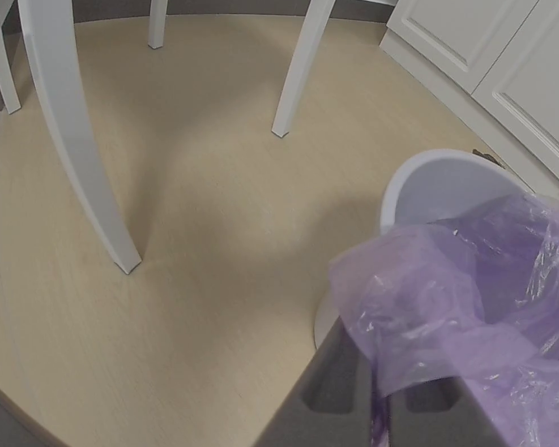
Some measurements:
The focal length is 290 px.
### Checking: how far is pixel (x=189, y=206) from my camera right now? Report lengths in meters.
0.43m.

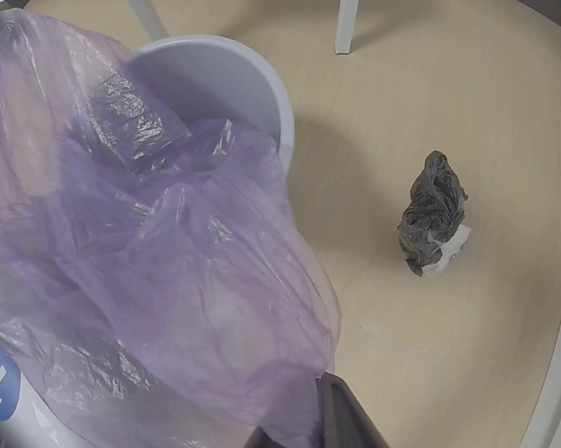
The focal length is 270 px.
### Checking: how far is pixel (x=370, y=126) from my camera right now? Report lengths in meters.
0.46m.

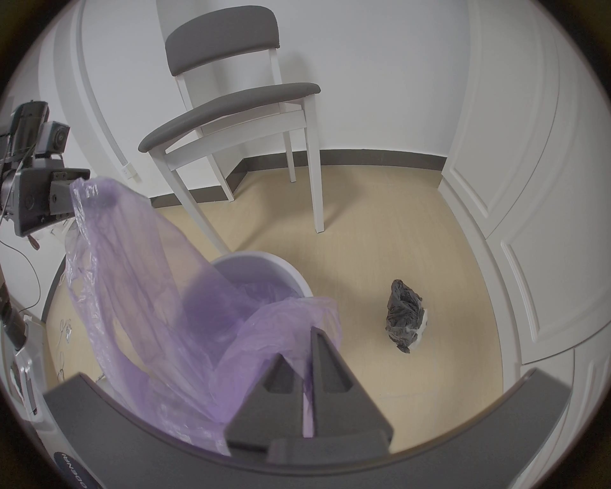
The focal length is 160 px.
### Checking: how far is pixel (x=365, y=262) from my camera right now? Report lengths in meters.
0.49m.

